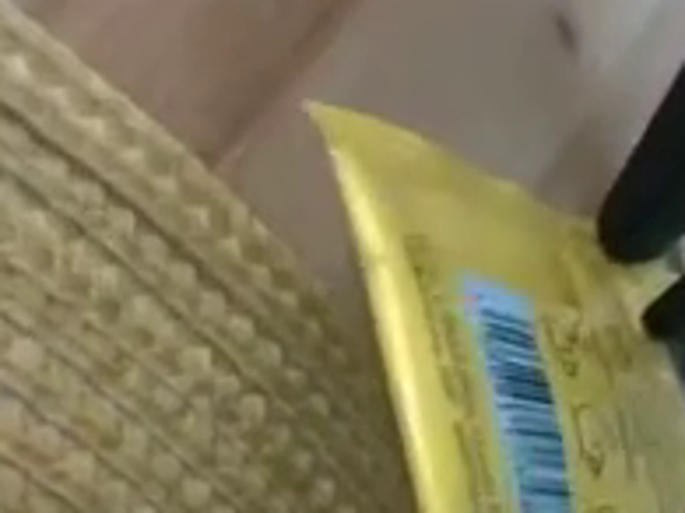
### Need the closer of the spot at pixel (x=47, y=275) and the spot at pixel (x=416, y=114) to the camera.
spot at pixel (x=47, y=275)

### If I'm looking through this camera, how far away is the spot at pixel (x=61, y=40)? Use m.
0.106

### nearer the camera? the spot at pixel (x=651, y=317) or the spot at pixel (x=321, y=381)
spot at pixel (x=321, y=381)

### Depth reading at the spot at pixel (x=226, y=367)? Use m.
0.109

### What is the distance between the spot at pixel (x=226, y=367) and the spot at pixel (x=47, y=275), measured point to point? Use m.
0.019

### Looking at this photo, what's the depth of the spot at pixel (x=223, y=180)? Use m.
0.113

### Q: distance between the spot at pixel (x=416, y=114) and the spot at pixel (x=651, y=317)? Use m.
0.039

### Estimate the true distance between the spot at pixel (x=223, y=180) and the spot at pixel (x=321, y=381). Use m.
0.022

